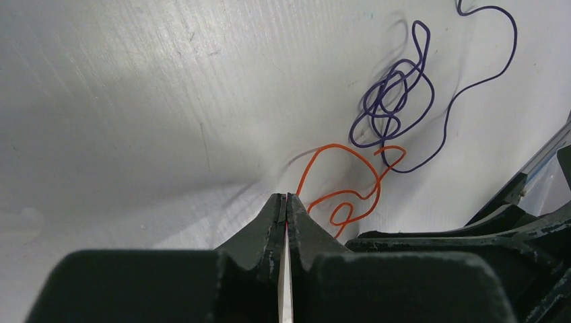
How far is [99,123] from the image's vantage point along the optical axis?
0.10 m

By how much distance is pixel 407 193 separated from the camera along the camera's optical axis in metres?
0.26

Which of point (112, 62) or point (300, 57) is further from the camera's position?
point (300, 57)

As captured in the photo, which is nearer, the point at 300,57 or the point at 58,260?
the point at 58,260

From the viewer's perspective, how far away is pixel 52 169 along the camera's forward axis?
0.10m

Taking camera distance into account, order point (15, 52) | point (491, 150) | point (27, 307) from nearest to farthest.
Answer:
point (15, 52), point (27, 307), point (491, 150)

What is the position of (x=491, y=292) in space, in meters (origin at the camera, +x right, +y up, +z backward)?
(0.022, -0.014, -0.031)

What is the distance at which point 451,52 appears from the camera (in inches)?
8.65

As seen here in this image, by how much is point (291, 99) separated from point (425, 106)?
13.0cm

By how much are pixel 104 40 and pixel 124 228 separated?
0.07 m

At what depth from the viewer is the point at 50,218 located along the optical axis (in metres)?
0.10

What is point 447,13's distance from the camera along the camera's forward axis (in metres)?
0.20

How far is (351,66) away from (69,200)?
0.482 ft

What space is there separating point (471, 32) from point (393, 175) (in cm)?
12.7

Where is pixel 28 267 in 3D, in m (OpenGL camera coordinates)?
(-0.097, -0.038, -0.107)

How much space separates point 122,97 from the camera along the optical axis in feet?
0.34

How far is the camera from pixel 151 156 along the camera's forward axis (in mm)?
118

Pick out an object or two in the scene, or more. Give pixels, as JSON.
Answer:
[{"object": "purple cable", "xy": [390, 101]}, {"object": "orange cable", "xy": [337, 145]}]
